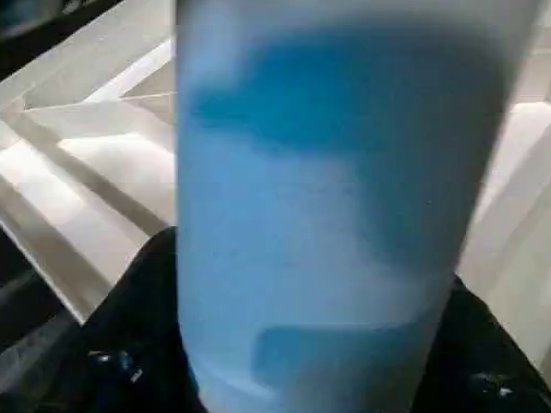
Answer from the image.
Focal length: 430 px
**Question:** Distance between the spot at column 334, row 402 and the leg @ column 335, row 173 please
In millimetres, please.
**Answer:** about 36 mm

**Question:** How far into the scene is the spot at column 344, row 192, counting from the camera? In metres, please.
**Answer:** about 0.055 m

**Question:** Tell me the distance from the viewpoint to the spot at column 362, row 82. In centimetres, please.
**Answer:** about 5.0 cm

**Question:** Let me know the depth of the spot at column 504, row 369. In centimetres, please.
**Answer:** about 6.7 cm

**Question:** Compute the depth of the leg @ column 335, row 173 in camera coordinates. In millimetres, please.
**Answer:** about 54 mm

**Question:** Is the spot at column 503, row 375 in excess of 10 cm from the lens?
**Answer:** no

